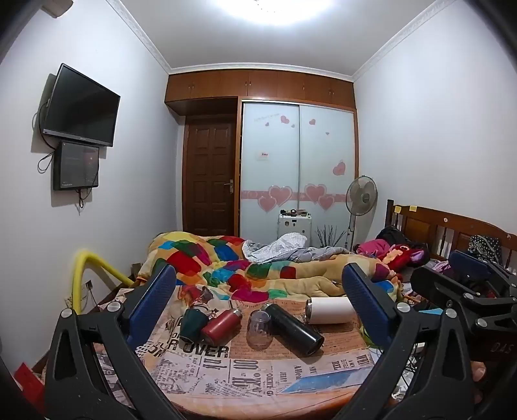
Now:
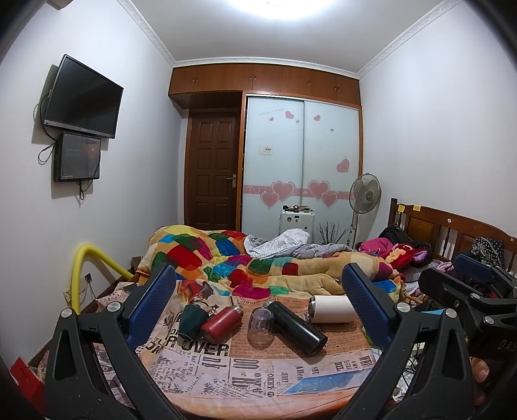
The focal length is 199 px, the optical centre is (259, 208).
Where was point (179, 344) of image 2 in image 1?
[180, 347]
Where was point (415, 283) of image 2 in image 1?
[410, 284]
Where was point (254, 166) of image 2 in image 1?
[250, 171]
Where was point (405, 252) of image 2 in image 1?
[401, 253]
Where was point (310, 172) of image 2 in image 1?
[306, 175]
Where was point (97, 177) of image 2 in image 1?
[96, 185]
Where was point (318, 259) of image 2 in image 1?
[315, 263]
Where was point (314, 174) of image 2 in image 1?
[310, 178]
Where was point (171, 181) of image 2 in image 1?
[169, 187]
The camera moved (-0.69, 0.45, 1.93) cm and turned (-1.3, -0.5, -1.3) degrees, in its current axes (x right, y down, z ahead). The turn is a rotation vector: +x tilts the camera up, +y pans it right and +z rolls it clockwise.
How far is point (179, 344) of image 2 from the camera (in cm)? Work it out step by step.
In image 1: (180, 347)
Lens distortion: too large to triangulate
Estimated depth ≈ 39.2 cm
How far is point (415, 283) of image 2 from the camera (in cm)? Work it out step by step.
In image 1: (410, 284)
Lens distortion: too large to triangulate
Estimated depth ≈ 88.8 cm
